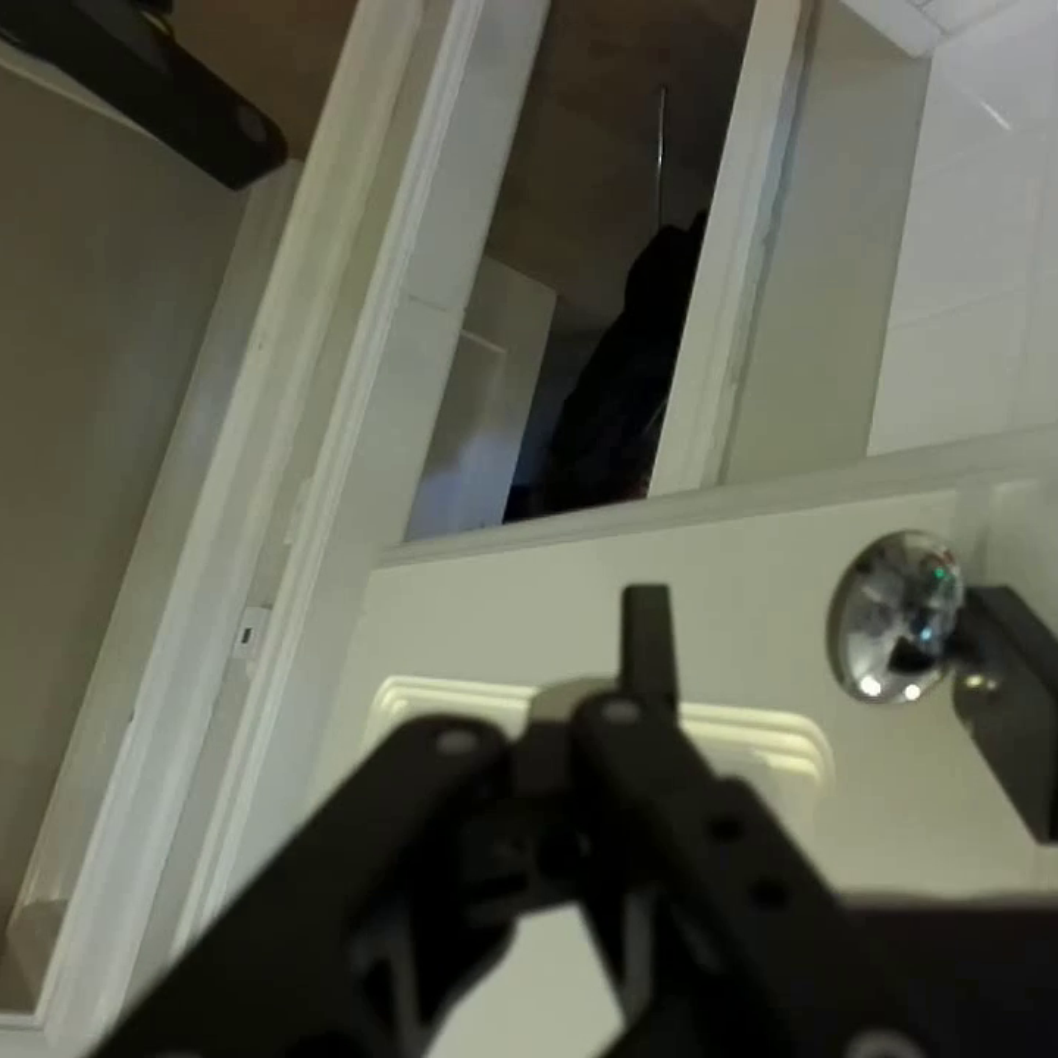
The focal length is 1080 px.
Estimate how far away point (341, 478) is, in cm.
164.8
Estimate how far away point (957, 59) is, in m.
0.765
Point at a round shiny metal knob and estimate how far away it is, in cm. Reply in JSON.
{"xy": [902, 585], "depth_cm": 19.0}
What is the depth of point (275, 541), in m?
1.839
